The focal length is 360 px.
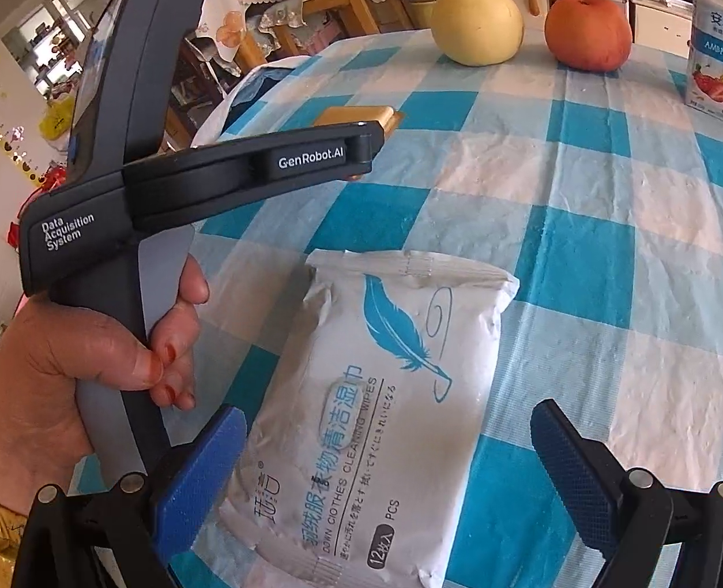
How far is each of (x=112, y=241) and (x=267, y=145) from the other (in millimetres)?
53

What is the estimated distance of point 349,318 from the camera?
0.132 metres

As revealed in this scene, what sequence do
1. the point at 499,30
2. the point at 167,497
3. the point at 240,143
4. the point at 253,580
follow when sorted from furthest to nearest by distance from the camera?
the point at 499,30 > the point at 253,580 > the point at 240,143 > the point at 167,497

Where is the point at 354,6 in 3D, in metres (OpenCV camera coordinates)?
(-0.054, -1.055, 0.988)

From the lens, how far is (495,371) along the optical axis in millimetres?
128

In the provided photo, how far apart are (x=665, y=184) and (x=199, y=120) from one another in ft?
5.972

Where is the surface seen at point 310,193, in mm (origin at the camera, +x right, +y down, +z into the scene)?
(-34, -65, 223)

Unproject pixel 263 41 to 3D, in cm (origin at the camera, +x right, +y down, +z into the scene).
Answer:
(-42.8, -104.4, 116.3)

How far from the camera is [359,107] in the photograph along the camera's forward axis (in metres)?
0.203

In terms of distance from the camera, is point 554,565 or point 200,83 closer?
point 554,565

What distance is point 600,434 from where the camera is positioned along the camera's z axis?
0.100 metres

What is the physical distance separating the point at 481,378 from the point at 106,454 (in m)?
0.152

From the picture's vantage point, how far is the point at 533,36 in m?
0.259

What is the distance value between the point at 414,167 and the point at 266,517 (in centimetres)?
19.6

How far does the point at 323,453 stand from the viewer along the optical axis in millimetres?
114

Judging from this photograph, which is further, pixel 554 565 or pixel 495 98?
pixel 495 98

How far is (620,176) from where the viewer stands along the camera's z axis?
14.9cm

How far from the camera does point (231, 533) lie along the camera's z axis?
0.398 ft

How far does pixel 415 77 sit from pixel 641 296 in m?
0.254

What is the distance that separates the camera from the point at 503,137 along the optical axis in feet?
0.631

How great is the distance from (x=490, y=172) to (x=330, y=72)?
0.839 ft

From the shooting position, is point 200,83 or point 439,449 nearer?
point 439,449

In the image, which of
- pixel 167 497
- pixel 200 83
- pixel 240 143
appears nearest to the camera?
pixel 167 497
